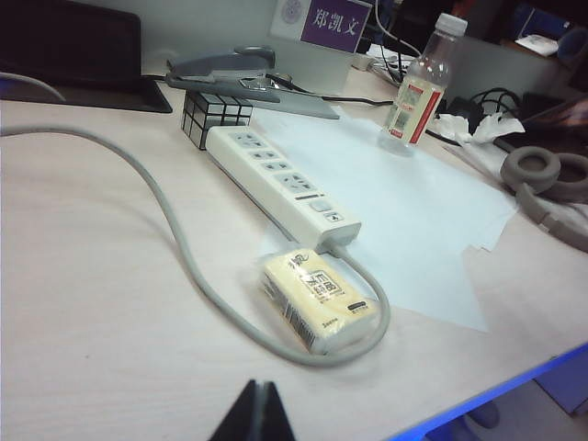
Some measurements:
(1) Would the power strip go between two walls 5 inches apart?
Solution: yes
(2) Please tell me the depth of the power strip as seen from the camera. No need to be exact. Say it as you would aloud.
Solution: fifteen inches
